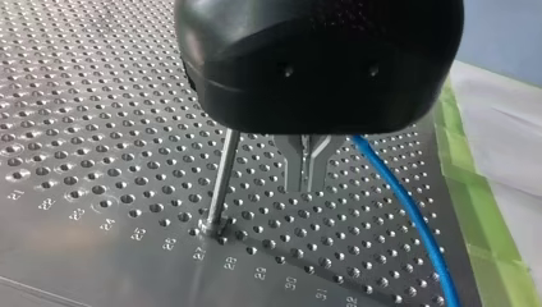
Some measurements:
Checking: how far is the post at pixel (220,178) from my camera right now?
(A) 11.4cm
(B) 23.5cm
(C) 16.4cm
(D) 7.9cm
(B) 23.5cm
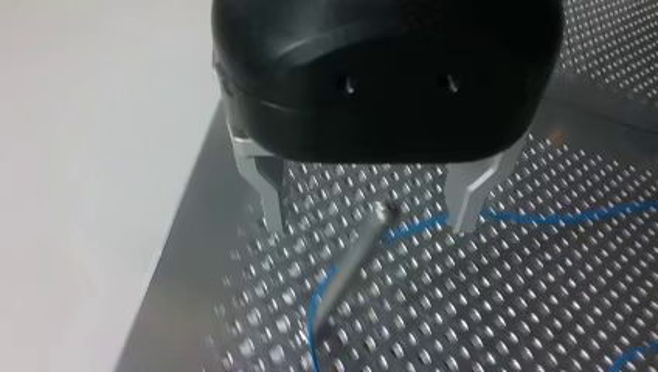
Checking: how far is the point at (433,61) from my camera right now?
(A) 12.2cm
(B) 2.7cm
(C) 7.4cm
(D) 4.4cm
(C) 7.4cm
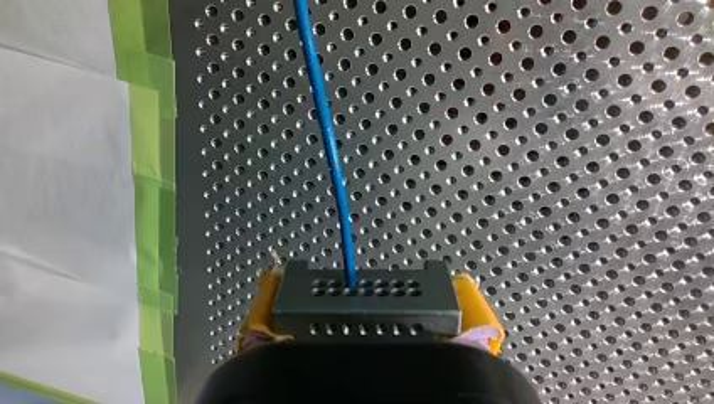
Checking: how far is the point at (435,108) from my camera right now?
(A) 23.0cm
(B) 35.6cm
(B) 35.6cm
